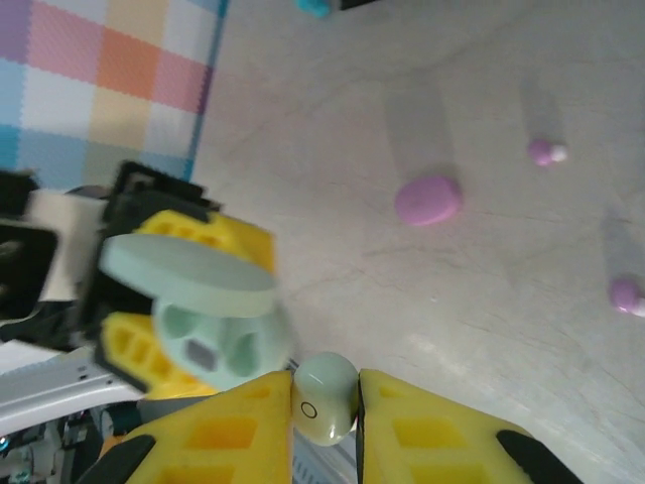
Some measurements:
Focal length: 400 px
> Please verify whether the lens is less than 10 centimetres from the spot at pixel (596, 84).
no
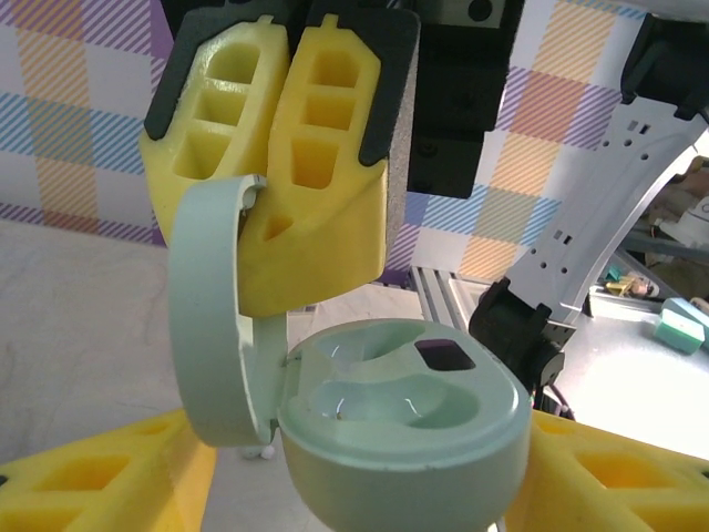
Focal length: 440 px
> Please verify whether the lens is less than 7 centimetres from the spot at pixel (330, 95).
no
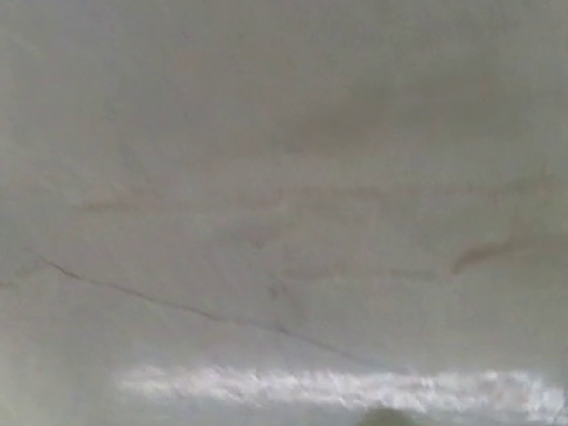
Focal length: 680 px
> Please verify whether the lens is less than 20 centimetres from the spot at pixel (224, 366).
yes
